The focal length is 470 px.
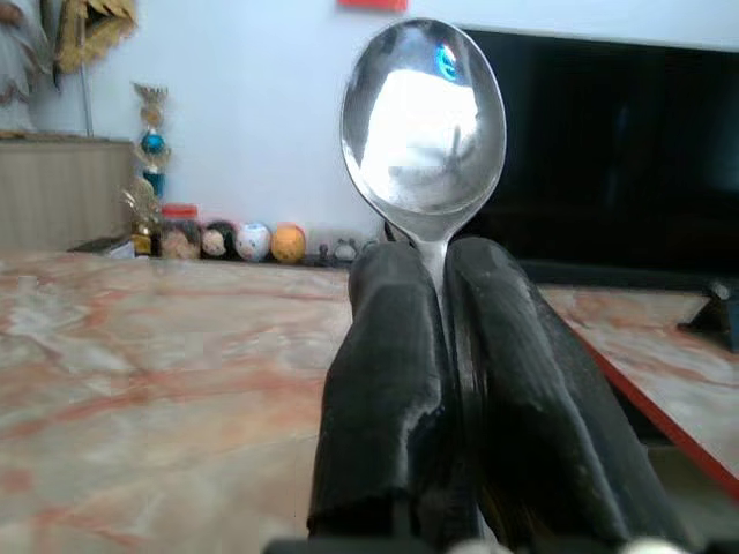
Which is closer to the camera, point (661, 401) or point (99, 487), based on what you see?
point (99, 487)

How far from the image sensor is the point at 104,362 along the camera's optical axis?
441mm

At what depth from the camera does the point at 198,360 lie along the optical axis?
1.511 ft

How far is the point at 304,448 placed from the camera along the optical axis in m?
0.342

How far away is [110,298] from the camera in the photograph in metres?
0.613

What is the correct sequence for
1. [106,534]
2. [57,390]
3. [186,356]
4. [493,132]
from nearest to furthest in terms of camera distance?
[493,132]
[106,534]
[57,390]
[186,356]

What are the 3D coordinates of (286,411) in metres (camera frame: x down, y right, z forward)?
(0.119, -0.067, 0.387)

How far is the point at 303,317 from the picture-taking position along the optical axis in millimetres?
599

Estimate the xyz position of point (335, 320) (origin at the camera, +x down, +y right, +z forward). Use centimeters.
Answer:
(6.7, -4.2, 59.9)

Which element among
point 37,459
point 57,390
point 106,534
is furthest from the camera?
point 57,390

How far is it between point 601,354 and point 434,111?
0.523m

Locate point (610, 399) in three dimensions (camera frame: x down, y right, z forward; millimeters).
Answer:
(19, 35, 68)

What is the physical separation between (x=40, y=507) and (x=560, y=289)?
0.777 m

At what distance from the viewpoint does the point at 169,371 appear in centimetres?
43.6

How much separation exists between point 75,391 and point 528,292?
1.400ft

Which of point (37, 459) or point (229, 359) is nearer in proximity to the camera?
point (37, 459)

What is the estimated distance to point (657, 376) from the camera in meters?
0.500

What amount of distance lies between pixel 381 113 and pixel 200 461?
0.292 metres

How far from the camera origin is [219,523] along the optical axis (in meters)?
0.270

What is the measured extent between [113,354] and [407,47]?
0.452 metres

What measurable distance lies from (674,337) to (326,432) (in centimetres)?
69.8

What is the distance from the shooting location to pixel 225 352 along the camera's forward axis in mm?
482

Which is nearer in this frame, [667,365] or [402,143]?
[402,143]
